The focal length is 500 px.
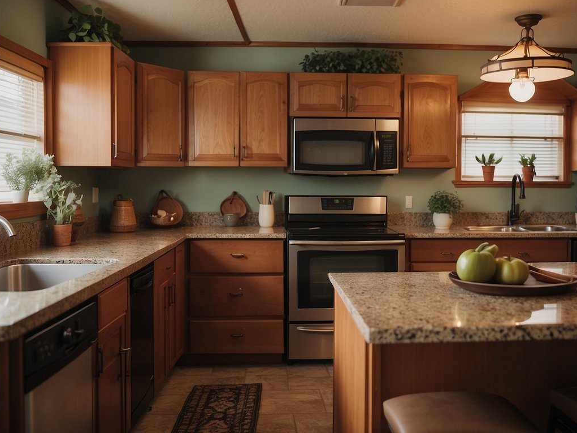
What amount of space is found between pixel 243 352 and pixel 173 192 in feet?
4.52

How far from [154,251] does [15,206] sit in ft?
2.40

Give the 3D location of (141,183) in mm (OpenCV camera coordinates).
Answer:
(-1136, -255, 3895)

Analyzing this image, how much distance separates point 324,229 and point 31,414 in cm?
243

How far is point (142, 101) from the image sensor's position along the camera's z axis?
3.45 metres

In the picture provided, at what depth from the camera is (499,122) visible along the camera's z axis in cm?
400

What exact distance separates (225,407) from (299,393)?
45cm

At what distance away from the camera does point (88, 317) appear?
1.72 metres

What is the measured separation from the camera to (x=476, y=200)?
4.00 m

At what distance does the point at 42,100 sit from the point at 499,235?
299 cm

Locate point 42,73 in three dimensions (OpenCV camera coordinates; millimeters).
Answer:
(-1403, -817, 2905)

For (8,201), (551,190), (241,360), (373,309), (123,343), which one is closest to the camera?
(373,309)

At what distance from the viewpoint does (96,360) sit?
1.82 meters

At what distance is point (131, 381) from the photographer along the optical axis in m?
2.25

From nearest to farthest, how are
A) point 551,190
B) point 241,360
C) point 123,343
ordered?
1. point 123,343
2. point 241,360
3. point 551,190

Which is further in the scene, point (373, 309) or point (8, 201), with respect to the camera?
point (8, 201)

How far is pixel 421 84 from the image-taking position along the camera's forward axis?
361 cm

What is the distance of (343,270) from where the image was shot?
3.29 meters

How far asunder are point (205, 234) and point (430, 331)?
235cm

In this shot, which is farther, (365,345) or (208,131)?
(208,131)

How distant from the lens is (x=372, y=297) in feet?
4.76

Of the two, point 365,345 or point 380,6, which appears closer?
point 365,345

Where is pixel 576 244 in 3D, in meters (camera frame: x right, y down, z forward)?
(2.01, 0.20, 3.40)
